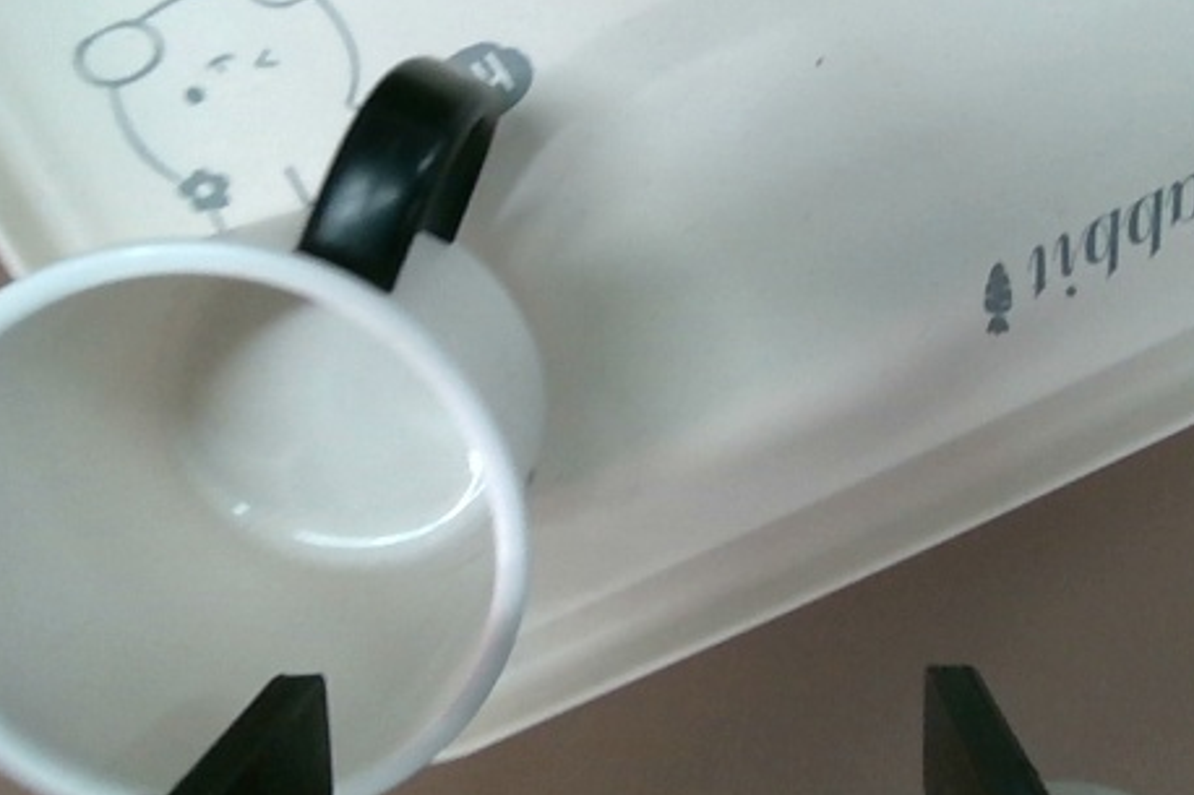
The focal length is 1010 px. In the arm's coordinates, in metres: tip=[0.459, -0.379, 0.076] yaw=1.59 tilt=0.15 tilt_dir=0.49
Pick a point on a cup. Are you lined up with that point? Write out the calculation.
Cup: pixel (194, 470)
Where the gripper would land: (630, 499)
Error right in the picture ≈ -0.088 m
Error up in the picture ≈ 0.022 m
Picture right, in the arm's axes = (cos(yaw), sin(yaw)) = (cos(1.59), sin(1.59)) = (-0.019, 1.000)
Picture up, in the arm's axes = (-sin(yaw), cos(yaw)) = (-1.000, -0.019)
Move = error right · picture right + error up · picture up = -0.088 · (-0.019, 1.000) + 0.022 · (-1.000, -0.019) = (-0.020, -0.088) m
Goal = tip + move = (0.459, -0.379) + (-0.020, -0.088) = (0.439, -0.467) m
Length of the move = √((-0.020)² + (-0.088)²) = 0.090 m
Lined up (within 0.02 m)? 0.090 ≥ 0.02, so no
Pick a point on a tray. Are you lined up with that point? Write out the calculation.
Tray: pixel (958, 32)
Where the gripper would land: (630, 499)
Error right in the picture ≈ 0.078 m
Error up in the picture ≈ 0.107 m
Picture right, in the arm's axes = (cos(yaw), sin(yaw)) = (cos(1.59), sin(1.59)) = (-0.019, 1.000)
Picture up, in the arm's axes = (-sin(yaw), cos(yaw)) = (-1.000, -0.019)
Move = error right · picture right + error up · picture up = 0.078 · (-0.019, 1.000) + 0.107 · (-1.000, -0.019) = (-0.108, 0.076) m
Goal = tip + move = (0.459, -0.379) + (-0.108, 0.076) = (0.351, -0.303) m
Length of the move = √((-0.108)² + 0.076²) = 0.132 m
Lined up (within 0.02 m)? 0.132 ≥ 0.02, so no
